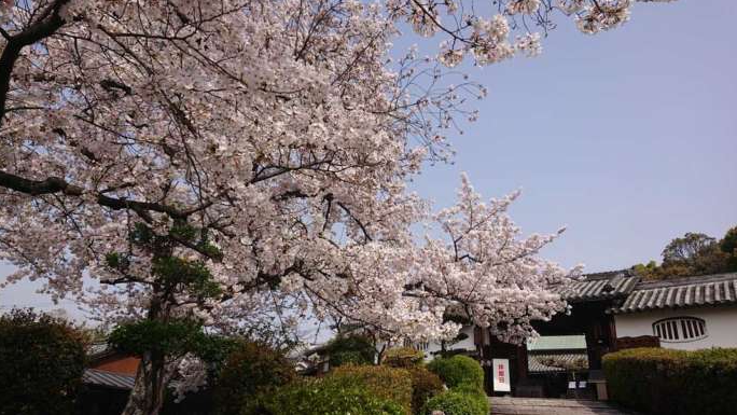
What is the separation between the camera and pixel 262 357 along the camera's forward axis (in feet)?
22.4

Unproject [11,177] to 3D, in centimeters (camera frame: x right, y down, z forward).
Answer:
(-379, -32, 476)

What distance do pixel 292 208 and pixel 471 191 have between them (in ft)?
21.3

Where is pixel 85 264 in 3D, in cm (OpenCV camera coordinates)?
(-534, 108, 846)

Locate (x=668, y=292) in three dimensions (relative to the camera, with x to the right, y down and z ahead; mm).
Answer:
(10243, 2905, 15301)

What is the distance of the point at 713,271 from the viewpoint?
1276 inches

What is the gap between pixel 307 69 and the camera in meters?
4.35

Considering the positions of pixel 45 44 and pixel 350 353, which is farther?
pixel 350 353

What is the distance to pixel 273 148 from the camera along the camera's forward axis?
525 centimetres

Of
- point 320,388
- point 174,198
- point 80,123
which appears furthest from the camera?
point 174,198

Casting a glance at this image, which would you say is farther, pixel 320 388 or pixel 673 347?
pixel 673 347

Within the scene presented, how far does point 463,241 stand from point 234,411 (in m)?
8.29

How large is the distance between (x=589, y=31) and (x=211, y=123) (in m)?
4.16

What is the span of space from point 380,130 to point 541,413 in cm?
888

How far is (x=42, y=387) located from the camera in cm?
700

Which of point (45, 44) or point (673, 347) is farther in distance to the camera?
point (673, 347)

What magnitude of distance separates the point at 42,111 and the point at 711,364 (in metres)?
12.3

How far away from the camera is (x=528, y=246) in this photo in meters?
13.7

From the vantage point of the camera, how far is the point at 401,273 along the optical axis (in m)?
8.88

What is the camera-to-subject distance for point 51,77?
588 centimetres

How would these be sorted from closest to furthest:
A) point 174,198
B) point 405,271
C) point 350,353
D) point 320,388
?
point 320,388 → point 174,198 → point 405,271 → point 350,353

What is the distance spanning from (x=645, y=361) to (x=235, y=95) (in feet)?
37.2

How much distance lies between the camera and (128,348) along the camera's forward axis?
6.70 meters
